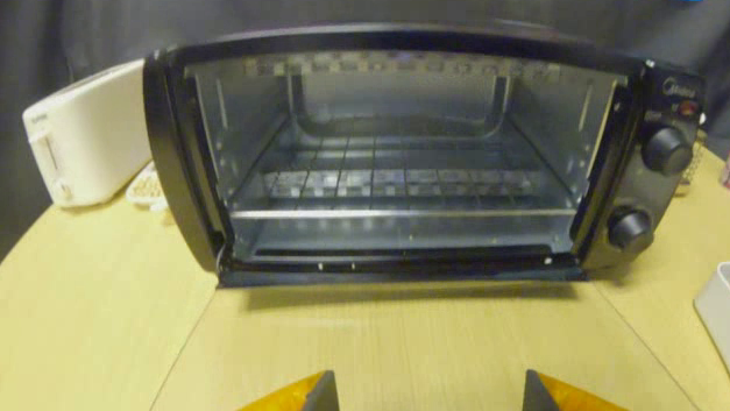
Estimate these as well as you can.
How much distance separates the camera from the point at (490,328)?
The range from the camera to the point at (490,328) is 22.7 cm.
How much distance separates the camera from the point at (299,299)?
The range from the camera to the point at (299,299) is 25.8 cm.
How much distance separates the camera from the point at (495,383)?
The range from the camera to the point at (495,383) is 19.1 cm.
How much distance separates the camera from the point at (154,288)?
The range from the camera to the point at (154,288) is 27.5 cm.
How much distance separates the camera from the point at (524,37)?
The range from the camera to the point at (524,37) is 16.4 cm.
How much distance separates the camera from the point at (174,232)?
The range from the camera to the point at (174,232) is 33.7 cm.
